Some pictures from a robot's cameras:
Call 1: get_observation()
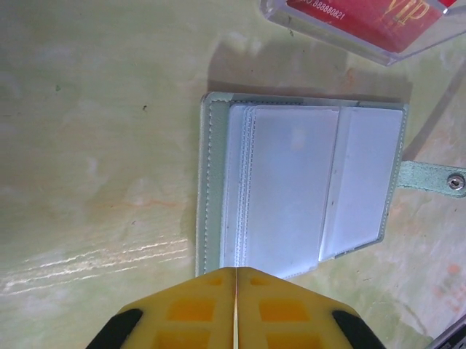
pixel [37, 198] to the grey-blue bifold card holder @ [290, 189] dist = 0.109 meters
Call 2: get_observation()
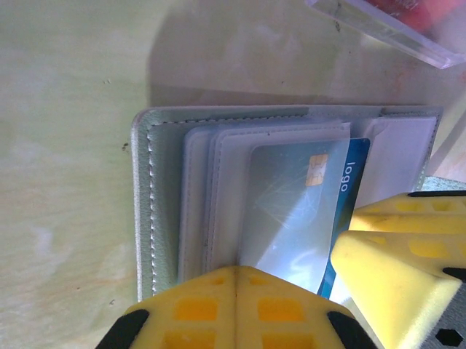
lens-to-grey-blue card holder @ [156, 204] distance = 0.074 meters
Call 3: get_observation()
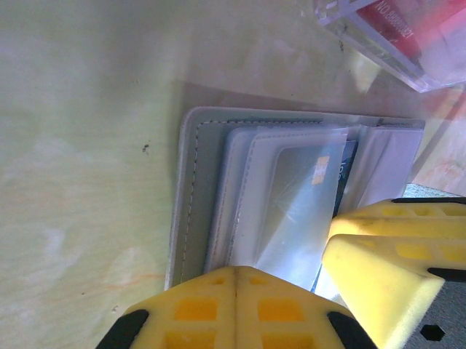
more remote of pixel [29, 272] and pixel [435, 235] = Pixel [435, 235]
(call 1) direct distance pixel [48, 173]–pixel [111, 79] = 0.039 meters
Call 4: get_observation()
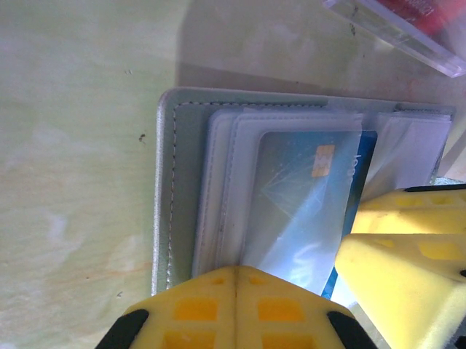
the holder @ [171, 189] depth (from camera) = 0.076 meters
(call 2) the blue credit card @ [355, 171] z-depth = 0.108 meters
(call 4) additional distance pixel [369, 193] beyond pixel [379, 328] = 0.036 meters
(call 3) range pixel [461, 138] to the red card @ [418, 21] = 0.204 meters
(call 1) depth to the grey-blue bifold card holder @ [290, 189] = 0.147 meters
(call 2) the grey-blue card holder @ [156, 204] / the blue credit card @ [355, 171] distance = 0.075 meters
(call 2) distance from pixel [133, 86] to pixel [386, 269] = 0.090 meters
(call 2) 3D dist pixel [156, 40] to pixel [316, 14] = 0.053 meters
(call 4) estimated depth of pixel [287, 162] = 0.088 meters
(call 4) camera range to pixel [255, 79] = 0.082 meters
